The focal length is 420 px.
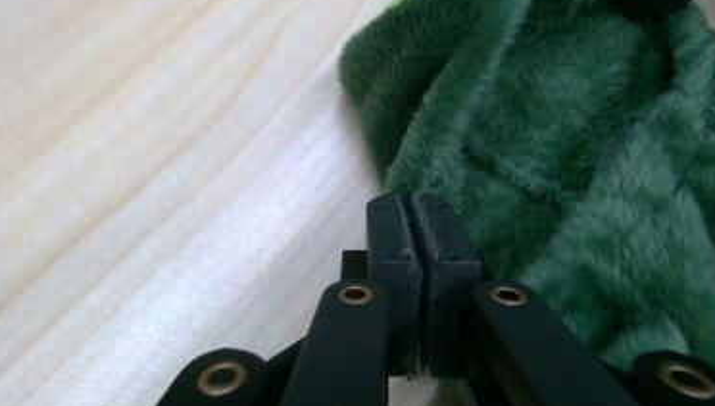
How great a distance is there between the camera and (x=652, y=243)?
0.338 ft

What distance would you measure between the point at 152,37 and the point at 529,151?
0.461ft

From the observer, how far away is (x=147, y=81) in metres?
0.151

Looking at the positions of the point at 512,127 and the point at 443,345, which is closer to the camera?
the point at 443,345

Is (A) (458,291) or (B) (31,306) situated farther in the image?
(B) (31,306)

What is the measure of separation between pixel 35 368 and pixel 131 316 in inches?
1.07

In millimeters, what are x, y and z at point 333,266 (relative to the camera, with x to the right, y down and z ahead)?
(-7, 20, 131)

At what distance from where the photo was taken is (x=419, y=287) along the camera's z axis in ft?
0.258

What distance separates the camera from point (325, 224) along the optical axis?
0.444ft

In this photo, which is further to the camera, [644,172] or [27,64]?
[27,64]

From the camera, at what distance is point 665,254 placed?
0.333 ft

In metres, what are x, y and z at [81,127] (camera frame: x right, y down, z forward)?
(-0.094, -0.026, 0.144)

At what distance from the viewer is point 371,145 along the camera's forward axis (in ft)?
0.462

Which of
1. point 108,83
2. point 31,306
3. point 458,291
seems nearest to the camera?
point 458,291

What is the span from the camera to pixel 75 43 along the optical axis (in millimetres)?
156

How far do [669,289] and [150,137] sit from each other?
152 mm

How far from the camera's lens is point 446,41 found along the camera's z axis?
12.2cm

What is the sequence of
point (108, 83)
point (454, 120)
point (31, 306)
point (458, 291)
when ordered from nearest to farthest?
point (458, 291) → point (454, 120) → point (31, 306) → point (108, 83)

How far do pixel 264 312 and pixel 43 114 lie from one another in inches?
4.09

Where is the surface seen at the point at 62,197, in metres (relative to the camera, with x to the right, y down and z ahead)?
(-0.094, -0.002, 0.135)

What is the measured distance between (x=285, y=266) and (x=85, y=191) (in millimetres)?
70

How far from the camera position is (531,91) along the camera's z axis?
0.444 feet

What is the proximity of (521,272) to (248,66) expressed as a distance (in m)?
0.118
